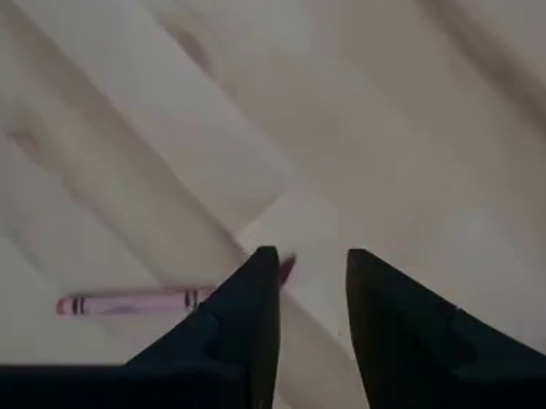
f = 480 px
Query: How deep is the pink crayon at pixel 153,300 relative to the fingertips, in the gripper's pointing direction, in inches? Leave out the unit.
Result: 4.2
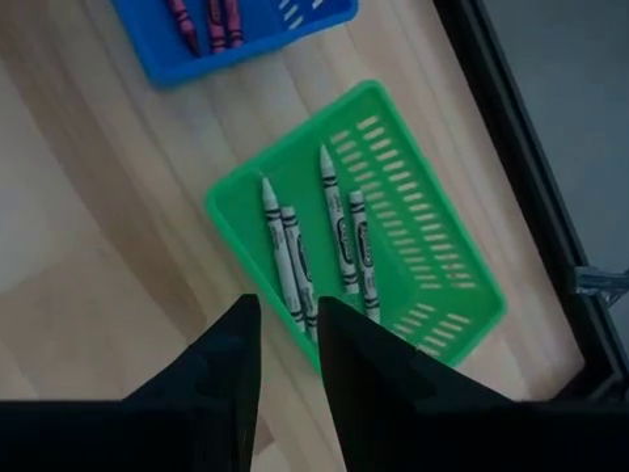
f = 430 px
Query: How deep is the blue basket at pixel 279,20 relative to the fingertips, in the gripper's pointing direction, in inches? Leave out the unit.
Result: 7.4
